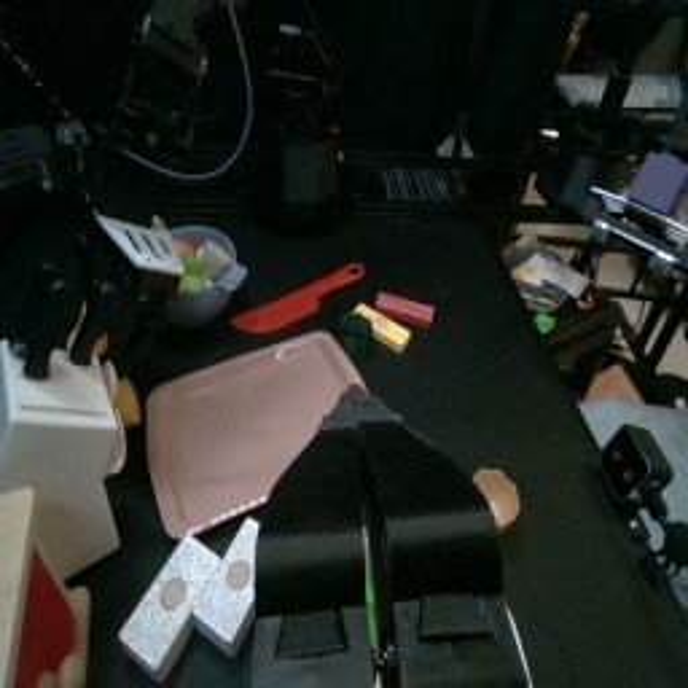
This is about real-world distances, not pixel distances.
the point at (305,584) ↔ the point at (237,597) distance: 1 centimetre
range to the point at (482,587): 7 centimetres
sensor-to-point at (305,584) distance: 7 centimetres
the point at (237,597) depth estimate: 7 centimetres
